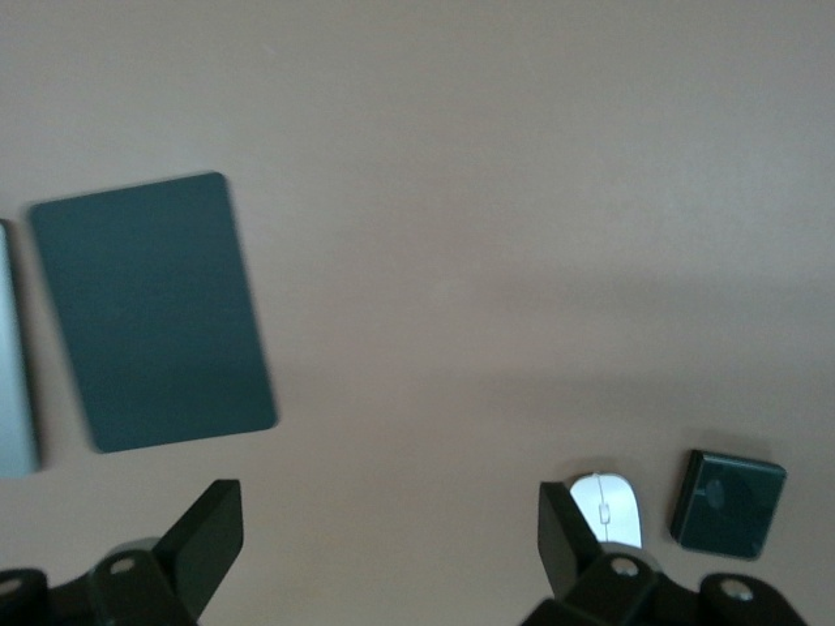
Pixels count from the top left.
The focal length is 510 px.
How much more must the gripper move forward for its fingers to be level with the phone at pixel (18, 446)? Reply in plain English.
Roughly 239 mm ahead of the tips.
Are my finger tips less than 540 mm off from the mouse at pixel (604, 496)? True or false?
true
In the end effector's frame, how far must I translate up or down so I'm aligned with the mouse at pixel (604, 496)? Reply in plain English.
Move the gripper 102 mm down.
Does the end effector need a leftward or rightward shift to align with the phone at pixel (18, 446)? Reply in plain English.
From what I can see, left.
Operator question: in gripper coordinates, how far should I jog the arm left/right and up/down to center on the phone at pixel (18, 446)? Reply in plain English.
It's 318 mm left and 63 mm down.
